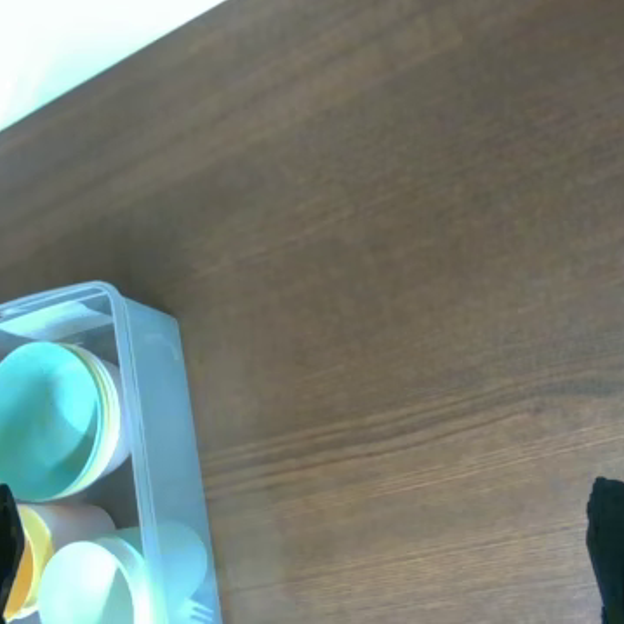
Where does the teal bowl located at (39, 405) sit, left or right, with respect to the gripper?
left
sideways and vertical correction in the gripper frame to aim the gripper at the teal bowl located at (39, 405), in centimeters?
left: 21 cm and down: 20 cm
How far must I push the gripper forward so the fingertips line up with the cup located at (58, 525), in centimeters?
22 cm
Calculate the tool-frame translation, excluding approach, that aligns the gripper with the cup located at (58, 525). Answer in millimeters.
left: 165 mm and down: 231 mm
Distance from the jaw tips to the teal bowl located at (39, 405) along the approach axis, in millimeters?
324 mm
